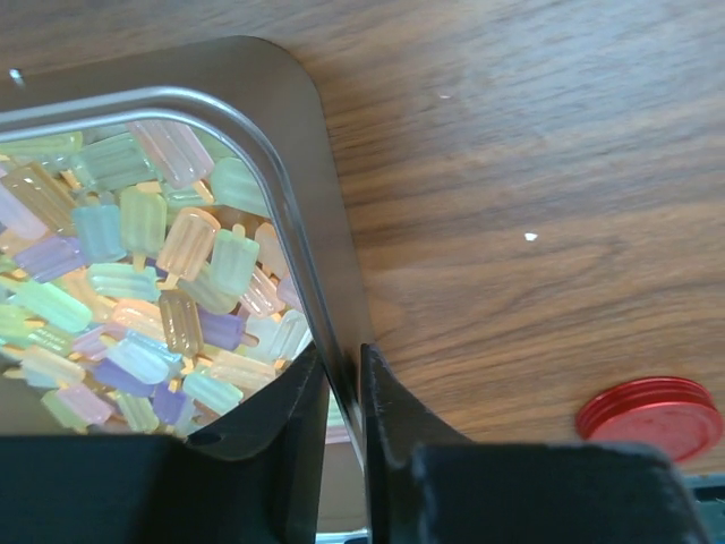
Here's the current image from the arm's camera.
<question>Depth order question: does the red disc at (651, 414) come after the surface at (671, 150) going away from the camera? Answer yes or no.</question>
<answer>yes</answer>
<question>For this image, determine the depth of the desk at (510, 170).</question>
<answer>14.6 cm</answer>
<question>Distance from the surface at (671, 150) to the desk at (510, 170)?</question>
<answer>4.9 cm</answer>
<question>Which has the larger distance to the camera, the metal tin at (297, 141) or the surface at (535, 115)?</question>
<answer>the surface at (535, 115)</answer>
